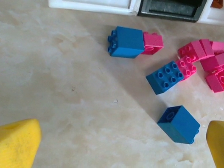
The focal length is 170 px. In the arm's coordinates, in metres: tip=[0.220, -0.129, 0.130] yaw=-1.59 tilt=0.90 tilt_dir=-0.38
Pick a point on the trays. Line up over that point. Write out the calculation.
Trays: pixel (91, 0)
Going straight down, the gripper lands at: (82, 130)
Gap right in the image ≈ -0.011 m (as if seen from straight overhead; perspective puts the point's pixel right of the landing spot)
Gap up in the image ≈ 0.156 m
Image right, in the arm's axes = (cos(yaw), sin(yaw)) = (cos(-1.59), sin(-1.59)) = (-0.019, -1.000)
Image up, in the arm's axes = (-sin(yaw), cos(yaw)) = (1.000, -0.019)
Move = gap right · image right + gap up · image up = -0.011 · (-0.019, -1.000) + 0.156 · (1.000, -0.019) = (0.156, 0.008) m
New position = tip + move = (0.220, -0.129) + (0.156, 0.008) = (0.376, -0.121) m
Distance to move = √(0.156² + 0.008²) = 0.156 m
Lined up before the move (within 0.02 m)? 0.156 ≥ 0.02, so no
